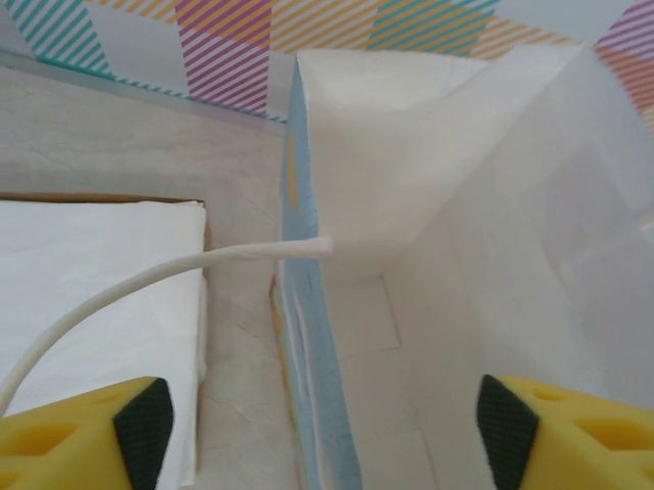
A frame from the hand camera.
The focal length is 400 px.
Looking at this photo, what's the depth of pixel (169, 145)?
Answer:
Roughly 16.2 inches.
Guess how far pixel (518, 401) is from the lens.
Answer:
Looks like 3.0 inches.
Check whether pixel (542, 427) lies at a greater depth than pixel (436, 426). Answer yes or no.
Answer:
no
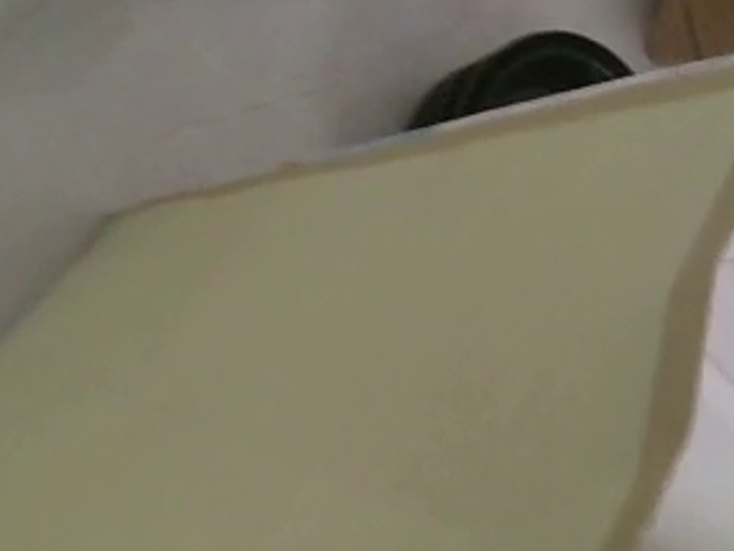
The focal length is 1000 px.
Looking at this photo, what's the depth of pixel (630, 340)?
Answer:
Roughly 3.7 inches.
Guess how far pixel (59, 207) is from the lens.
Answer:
Looks like 12.6 inches.
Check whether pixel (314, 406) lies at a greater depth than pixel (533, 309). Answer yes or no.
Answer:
yes
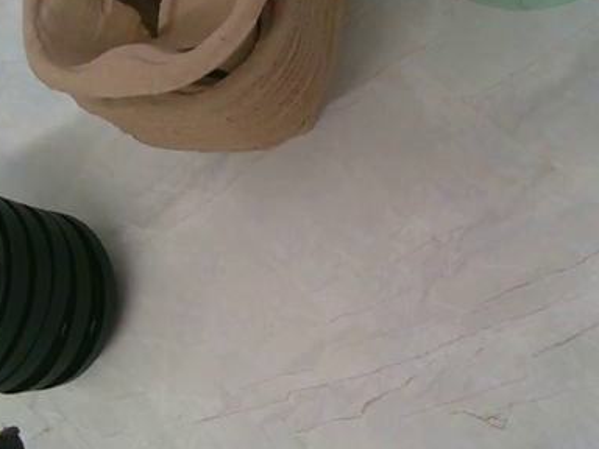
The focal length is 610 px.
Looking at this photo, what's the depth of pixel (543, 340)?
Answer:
Roughly 9.4 inches.
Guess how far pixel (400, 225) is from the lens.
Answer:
Looks like 10.6 inches.
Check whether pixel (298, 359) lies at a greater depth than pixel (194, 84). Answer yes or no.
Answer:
yes
